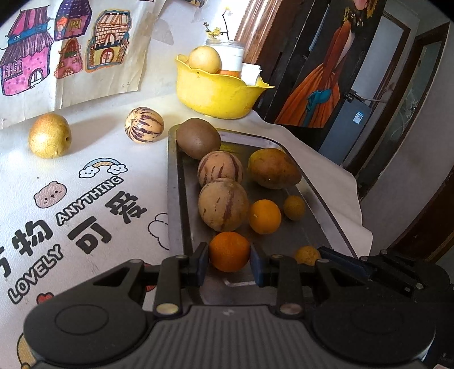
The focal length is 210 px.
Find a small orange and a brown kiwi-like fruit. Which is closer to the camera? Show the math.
Small orange: pixel (229, 249), depth ≈ 13.5 cm
Brown kiwi-like fruit: pixel (197, 137), depth ≈ 25.2 cm
Compare the depths: 13.5 < 25.2
Closer to the camera: small orange
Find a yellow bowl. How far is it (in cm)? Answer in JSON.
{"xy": [223, 96], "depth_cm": 34.9}
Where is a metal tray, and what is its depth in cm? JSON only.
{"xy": [317, 230], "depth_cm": 24.4}
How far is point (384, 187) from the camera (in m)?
1.17
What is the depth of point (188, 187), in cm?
23.0
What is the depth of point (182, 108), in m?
0.40
